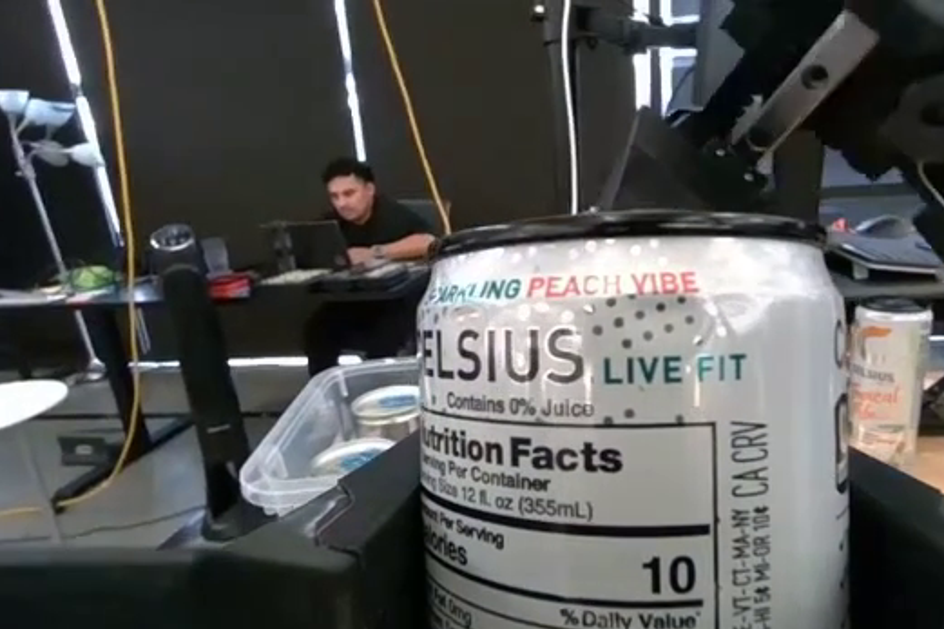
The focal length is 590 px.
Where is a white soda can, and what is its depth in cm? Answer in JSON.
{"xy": [635, 332], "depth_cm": 6.2}
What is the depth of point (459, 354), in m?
0.070
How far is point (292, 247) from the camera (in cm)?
215.2
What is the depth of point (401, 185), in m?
2.957
